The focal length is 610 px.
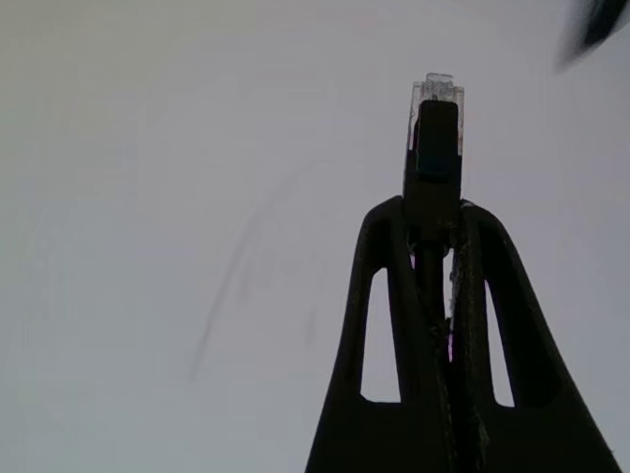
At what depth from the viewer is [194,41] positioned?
44.6 centimetres

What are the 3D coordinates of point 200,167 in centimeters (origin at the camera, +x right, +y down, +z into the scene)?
(-7.3, -4.5, 40.7)

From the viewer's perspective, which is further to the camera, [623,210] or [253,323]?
[623,210]

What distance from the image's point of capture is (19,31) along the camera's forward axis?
0.420 m

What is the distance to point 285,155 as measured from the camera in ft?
1.387

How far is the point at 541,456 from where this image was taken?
0.235 ft

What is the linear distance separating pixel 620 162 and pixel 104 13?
1.363 feet

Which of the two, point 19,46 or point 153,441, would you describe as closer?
point 153,441

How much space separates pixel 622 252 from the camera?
1.455 ft

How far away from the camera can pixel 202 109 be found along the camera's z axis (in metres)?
0.425

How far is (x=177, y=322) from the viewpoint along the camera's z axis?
36.2cm

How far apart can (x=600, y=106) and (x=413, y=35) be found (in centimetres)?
17.6

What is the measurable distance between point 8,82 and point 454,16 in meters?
0.346

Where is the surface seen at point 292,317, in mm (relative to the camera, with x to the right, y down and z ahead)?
(-13, 51, 376)

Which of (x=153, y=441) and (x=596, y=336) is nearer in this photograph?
(x=153, y=441)

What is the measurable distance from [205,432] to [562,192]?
0.315 metres

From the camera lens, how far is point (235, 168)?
412mm

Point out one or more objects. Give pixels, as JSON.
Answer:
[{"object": "ethernet cable", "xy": [434, 144]}]
